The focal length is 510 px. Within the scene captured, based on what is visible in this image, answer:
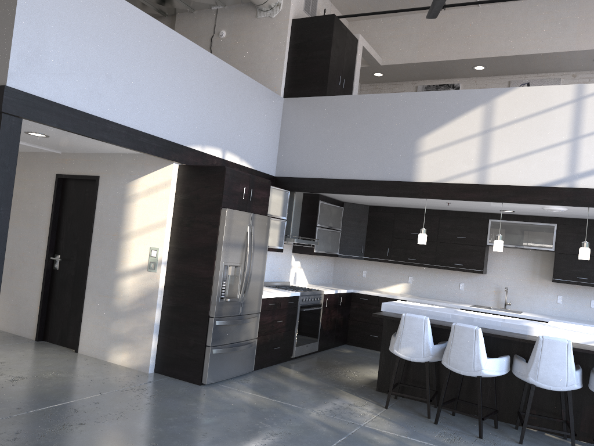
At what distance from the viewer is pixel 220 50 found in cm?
773

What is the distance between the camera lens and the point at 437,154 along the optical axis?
6.08 m

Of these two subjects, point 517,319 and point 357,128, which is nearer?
point 517,319

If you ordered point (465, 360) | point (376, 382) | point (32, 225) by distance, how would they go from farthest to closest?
point (32, 225), point (376, 382), point (465, 360)

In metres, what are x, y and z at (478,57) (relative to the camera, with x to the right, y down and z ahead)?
(2.76, -2.62, 7.79)

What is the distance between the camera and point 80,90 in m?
4.31

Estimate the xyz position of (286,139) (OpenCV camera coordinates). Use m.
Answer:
(-0.15, -1.26, 7.08)

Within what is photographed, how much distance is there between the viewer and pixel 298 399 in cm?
497

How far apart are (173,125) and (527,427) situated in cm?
456

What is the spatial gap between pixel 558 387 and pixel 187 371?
341cm

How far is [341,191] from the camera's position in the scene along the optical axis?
660 centimetres

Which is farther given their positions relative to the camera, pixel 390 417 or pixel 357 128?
pixel 357 128

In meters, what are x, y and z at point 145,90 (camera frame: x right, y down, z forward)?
(-1.45, -1.35, 4.93)

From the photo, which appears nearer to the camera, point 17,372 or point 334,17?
point 17,372

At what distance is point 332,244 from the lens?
26.7ft

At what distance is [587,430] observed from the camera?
4.65 meters

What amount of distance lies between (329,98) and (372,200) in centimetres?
171

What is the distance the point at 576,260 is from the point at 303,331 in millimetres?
3872

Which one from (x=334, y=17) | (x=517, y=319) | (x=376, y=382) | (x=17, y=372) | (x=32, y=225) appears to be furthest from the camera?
(x=334, y=17)

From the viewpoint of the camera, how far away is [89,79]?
172 inches

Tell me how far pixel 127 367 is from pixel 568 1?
7.55 metres

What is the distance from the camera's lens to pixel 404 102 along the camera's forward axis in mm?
6323

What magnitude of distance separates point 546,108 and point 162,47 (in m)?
4.08
